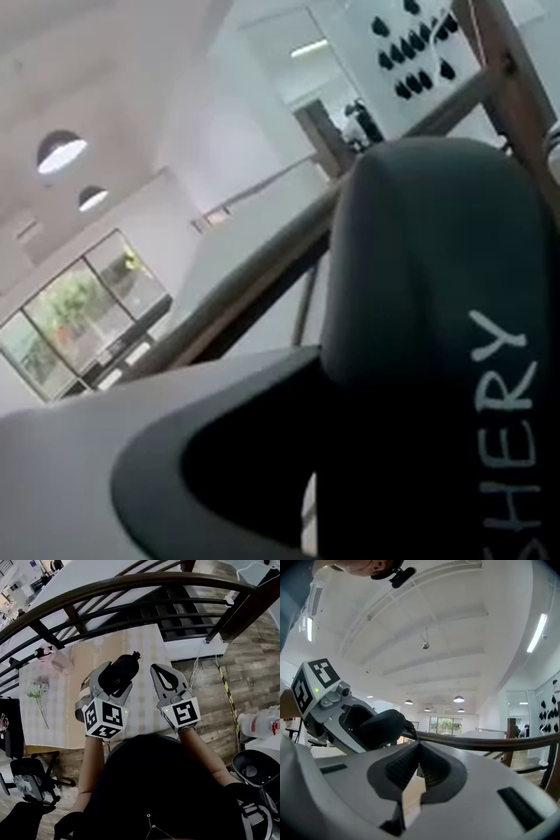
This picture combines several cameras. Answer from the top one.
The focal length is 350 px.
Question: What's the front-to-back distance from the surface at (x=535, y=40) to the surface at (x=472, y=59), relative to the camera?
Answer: ~0.63 m.

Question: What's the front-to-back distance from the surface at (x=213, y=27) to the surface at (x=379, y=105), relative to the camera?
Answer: ~1.27 m.

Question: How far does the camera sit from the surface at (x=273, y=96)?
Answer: ~3.13 m.

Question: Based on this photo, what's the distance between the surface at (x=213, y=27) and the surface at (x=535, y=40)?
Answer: ~2.73 m.

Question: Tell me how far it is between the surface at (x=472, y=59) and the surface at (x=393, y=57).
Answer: ~1.02 m.

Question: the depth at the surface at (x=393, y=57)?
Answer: ~3.30 m.

